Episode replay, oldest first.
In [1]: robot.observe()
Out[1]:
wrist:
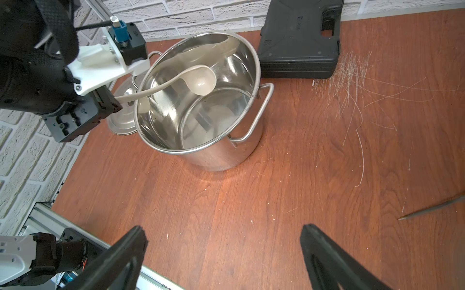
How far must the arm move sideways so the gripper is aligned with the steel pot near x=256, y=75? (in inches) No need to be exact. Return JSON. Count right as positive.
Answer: {"right_in": 2}
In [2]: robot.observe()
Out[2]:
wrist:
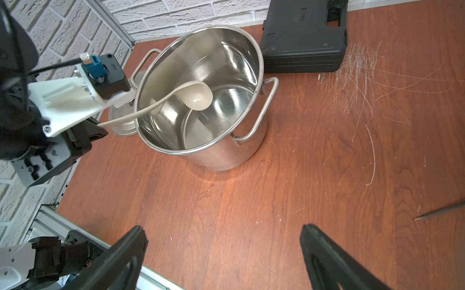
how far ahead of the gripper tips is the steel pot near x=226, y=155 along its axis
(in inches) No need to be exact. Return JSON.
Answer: {"value_in": 8}
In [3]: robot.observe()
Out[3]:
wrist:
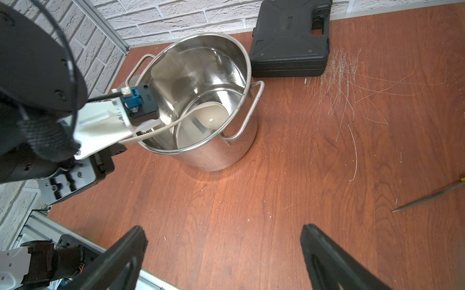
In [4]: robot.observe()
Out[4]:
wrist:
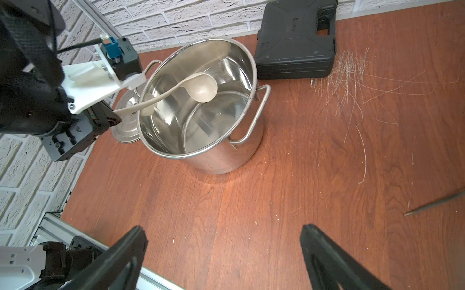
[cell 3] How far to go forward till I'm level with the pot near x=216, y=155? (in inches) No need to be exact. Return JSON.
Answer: {"value_in": 8}
